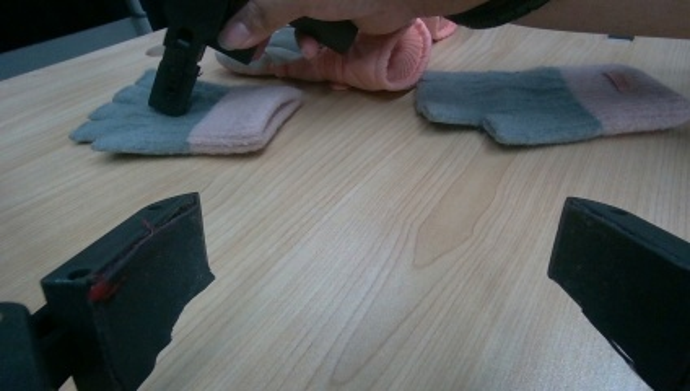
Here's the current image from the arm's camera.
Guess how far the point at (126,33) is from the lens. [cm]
143.2 centimetres
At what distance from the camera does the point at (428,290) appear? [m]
0.145 metres
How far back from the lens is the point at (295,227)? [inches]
7.0 inches
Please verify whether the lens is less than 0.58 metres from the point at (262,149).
yes
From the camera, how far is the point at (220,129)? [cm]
22.6 centimetres
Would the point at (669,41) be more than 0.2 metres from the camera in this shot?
yes
